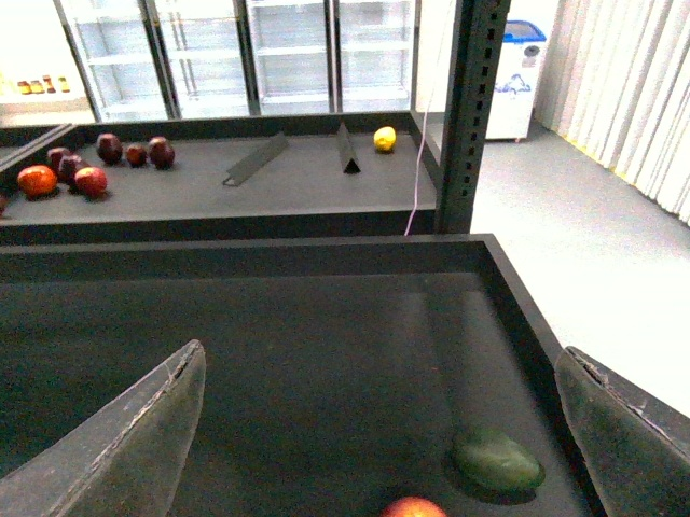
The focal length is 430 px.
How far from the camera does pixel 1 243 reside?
34.83 inches

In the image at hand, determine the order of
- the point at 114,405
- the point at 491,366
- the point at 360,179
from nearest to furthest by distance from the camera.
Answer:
the point at 114,405, the point at 491,366, the point at 360,179

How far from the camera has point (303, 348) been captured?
0.658m

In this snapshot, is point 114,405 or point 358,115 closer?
point 114,405

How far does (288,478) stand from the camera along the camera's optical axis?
0.488 metres

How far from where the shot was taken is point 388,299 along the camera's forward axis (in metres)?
0.752

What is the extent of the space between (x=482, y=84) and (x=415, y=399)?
47.5 cm

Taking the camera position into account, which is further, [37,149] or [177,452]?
[37,149]

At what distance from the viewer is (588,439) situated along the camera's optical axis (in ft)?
0.291

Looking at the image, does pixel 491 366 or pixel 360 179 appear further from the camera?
pixel 360 179

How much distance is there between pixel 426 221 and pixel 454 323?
0.852ft

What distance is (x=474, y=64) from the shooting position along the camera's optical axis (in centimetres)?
63.2

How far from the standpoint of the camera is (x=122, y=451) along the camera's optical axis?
6.8 cm

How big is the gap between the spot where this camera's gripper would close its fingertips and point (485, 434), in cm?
44.2

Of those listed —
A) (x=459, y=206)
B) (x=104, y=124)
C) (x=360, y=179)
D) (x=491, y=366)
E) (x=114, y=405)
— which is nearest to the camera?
(x=114, y=405)

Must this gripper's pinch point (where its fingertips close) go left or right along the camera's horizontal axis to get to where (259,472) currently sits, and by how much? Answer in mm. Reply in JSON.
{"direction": "left", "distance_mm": 107}

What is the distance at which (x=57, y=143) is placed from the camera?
4.414 ft

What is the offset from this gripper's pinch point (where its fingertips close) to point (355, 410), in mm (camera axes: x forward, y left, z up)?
(463, -5, -171)

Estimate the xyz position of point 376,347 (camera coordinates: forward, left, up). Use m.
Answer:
(0.658, -0.048, -0.128)

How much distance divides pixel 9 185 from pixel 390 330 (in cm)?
113.0

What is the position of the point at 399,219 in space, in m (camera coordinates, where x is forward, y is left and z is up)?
(0.877, -0.110, 0.091)

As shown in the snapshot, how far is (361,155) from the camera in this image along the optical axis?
1.300 meters

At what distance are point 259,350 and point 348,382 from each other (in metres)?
0.150

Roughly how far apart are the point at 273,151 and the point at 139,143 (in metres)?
0.499

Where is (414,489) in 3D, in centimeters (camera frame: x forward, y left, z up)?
(47.0, -7.6, -25.0)

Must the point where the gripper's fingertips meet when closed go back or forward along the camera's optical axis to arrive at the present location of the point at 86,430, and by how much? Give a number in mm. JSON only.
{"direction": "back", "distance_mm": 32}
